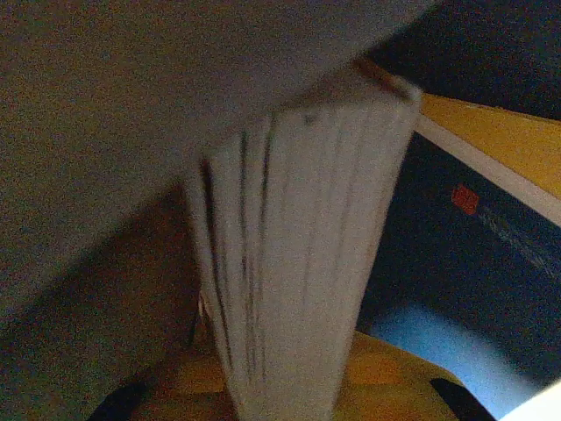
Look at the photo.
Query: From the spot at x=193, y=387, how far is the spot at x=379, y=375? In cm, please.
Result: 3.7
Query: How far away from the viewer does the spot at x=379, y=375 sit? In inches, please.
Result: 2.7
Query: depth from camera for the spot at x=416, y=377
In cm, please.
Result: 6.2
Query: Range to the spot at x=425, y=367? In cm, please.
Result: 6.6
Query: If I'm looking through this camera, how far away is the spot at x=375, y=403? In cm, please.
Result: 5.8
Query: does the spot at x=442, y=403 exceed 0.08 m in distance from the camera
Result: No.
